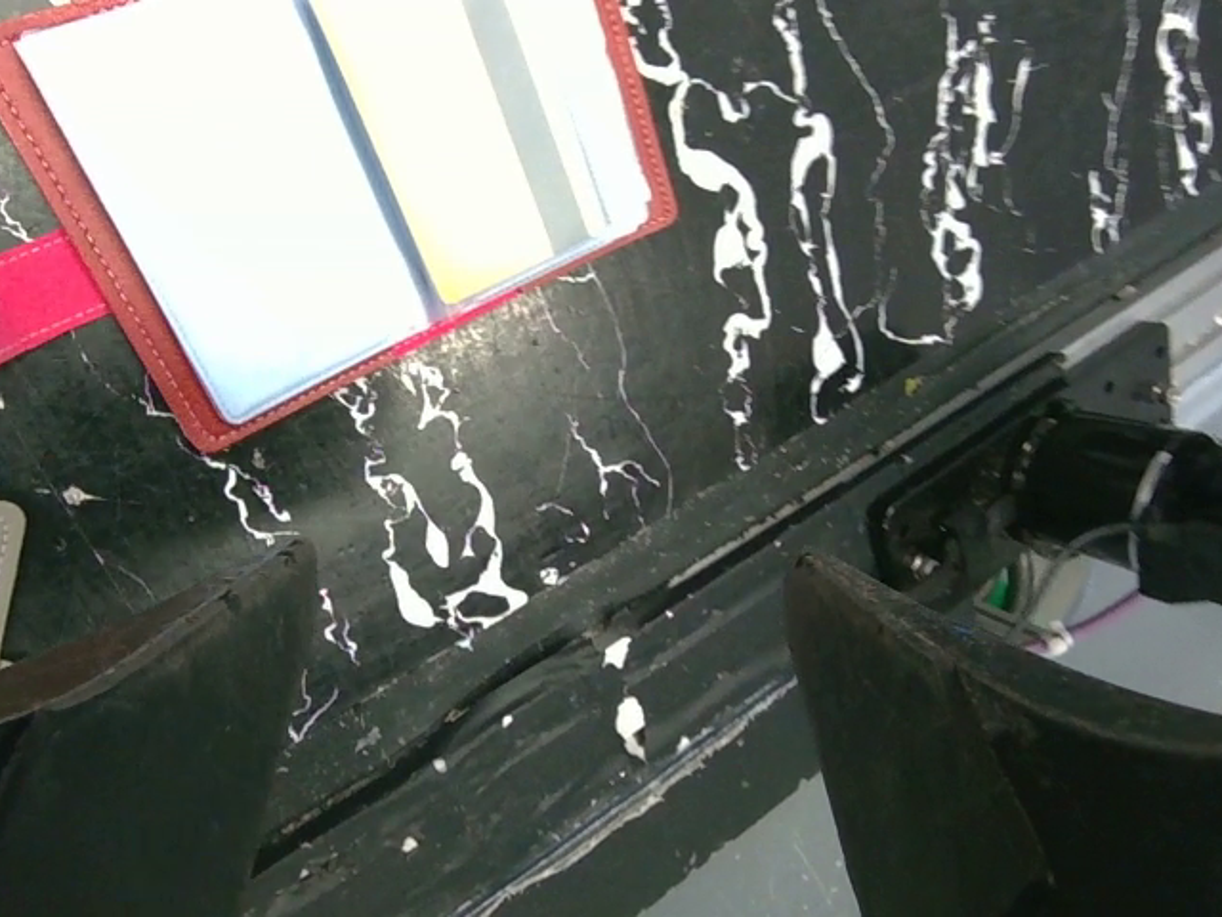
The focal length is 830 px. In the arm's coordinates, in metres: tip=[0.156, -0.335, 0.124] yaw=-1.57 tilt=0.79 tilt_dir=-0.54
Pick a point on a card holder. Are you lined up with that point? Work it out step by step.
Card holder: at (329, 167)
Where the gripper would land, going straight down: (379, 455)
Gap right in the image ≈ -0.014 m
Gap up in the image ≈ 0.078 m
Image right, in the arm's axes = (cos(yaw), sin(yaw)) = (cos(-1.57), sin(-1.57)) = (0.001, -1.000)
Image up, in the arm's axes = (-sin(yaw), cos(yaw)) = (1.000, 0.001)
Move = gap right * image right + gap up * image up = -0.014 * (0.001, -1.000) + 0.078 * (1.000, 0.001) = (0.078, 0.014) m
New position = tip + move = (0.156, -0.335) + (0.078, 0.014) = (0.234, -0.321) m
Distance to move = sqrt(0.078^2 + 0.014^2) = 0.079 m
Lined up (within 0.02 m)? 0.079 >= 0.02, so no
